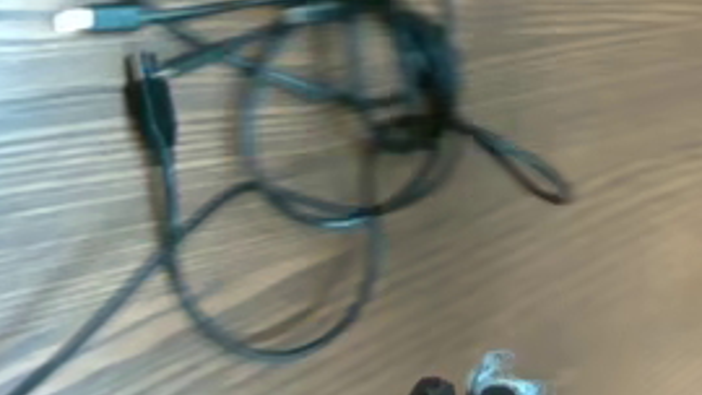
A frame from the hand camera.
the spot at (146, 172) camera depth = 0.372 m
sensor-to-spot at (422, 294) distance = 0.459 m
the spot at (664, 113) z-depth = 0.576 m
measured depth of the spot at (687, 289) = 0.599 m
d_depth(the spot at (339, 365), the spot at (146, 201)) = 0.058 m
the spot at (313, 388) camera range = 0.424 m
